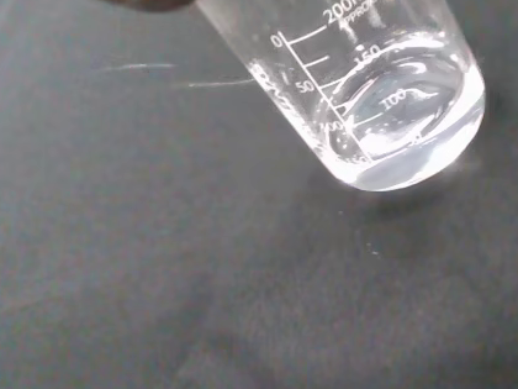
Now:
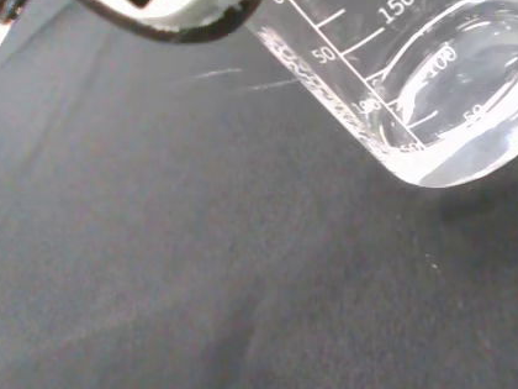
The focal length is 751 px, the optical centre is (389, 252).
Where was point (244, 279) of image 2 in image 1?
[197, 257]
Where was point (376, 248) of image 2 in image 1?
[323, 237]
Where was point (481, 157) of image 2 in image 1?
[413, 170]
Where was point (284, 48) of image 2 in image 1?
[271, 76]
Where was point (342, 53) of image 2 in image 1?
[320, 85]
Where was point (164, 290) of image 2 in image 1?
[112, 264]
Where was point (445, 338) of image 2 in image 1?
[386, 309]
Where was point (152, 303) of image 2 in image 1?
[100, 275]
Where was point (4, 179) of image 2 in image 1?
out of view
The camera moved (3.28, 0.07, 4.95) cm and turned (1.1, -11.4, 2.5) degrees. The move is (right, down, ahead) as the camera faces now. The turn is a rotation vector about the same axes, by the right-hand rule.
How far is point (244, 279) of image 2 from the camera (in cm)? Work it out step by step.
Match in image 1: (197, 257)
Lens distortion: small
With the camera's turn undone = (197, 257) rotated by (-1.1, 11.4, -2.5) degrees = (351, 276)
Parallax in x = 351 − 244 = 107 px
Pixels from centre = 351 − 389 = -38 px
Depth = (focal length × move right − pixels from centre × move ahead) ÷ parallax = (751 × 3.28 − (-38) × 4.95) ÷ 107 = (2463.28 − (-188.1)) ÷ 107 = 2651.38 ÷ 107 = 24.8 cm
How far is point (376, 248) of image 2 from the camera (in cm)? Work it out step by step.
Match in image 1: (323, 237)
Lens distortion: small
With the camera's turn undone = (323, 237) rotated by (-1.1, 11.4, -2.5) degrees = (473, 251)
Parallax in x = 473 − 376 = 97 px
Pixels from centre = 473 − 389 = 84 px
Depth = (focal length × move right − pixels from centre × move ahead) ÷ parallax = (751 × 3.28 − 84 × 4.95) ÷ 97 = (2463.28 − 415.8) ÷ 97 = 2047.48 ÷ 97 = 21.1 cm
